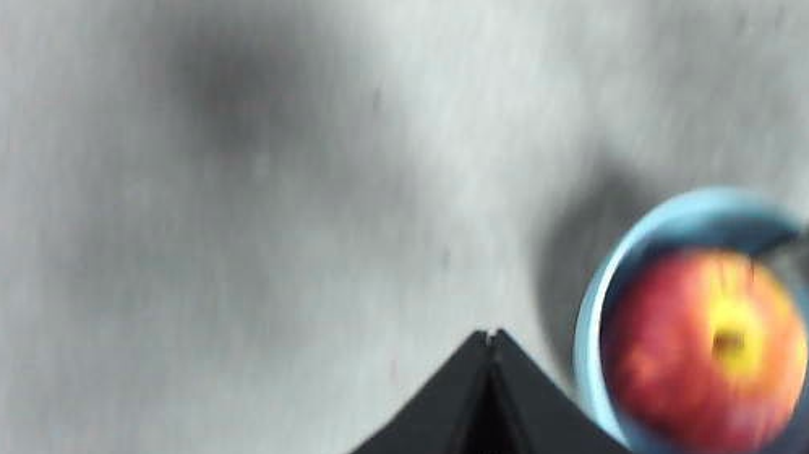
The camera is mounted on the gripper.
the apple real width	0.072 m
